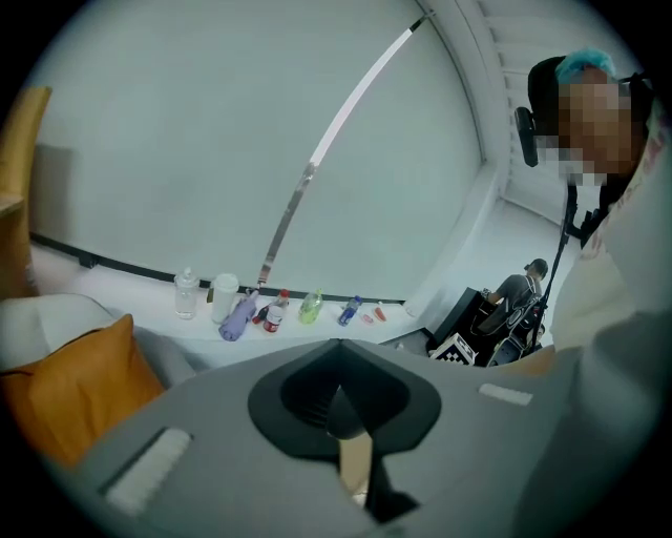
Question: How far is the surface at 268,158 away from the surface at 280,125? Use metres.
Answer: about 0.126 m

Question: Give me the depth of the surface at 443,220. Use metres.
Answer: about 1.381 m

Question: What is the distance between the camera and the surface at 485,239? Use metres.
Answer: about 2.078 m

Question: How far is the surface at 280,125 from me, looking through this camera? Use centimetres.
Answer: about 42.8 cm

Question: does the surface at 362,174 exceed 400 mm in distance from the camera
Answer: yes

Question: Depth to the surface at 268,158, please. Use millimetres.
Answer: about 469 mm

